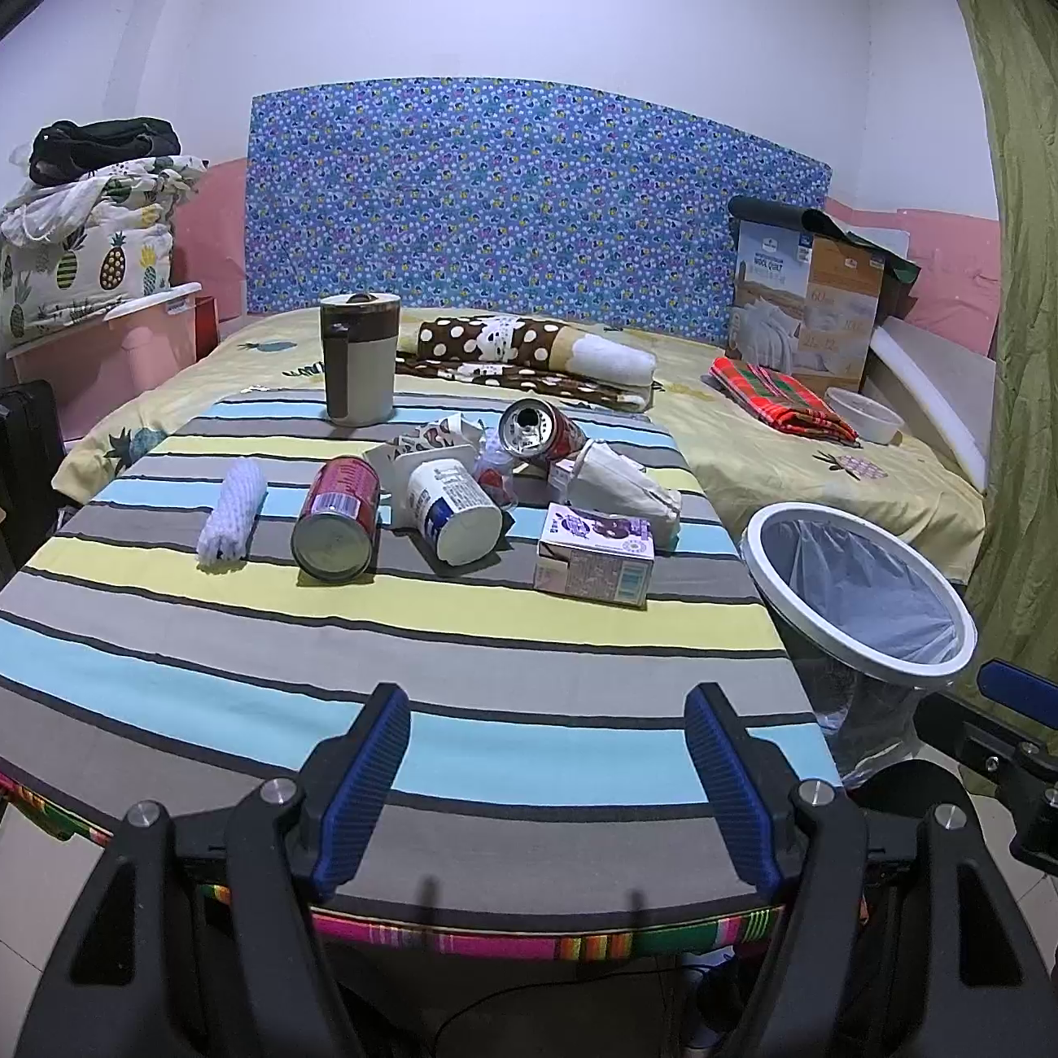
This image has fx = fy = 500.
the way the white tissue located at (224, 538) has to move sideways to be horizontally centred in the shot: right.
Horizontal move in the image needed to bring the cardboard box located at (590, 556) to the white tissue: left.
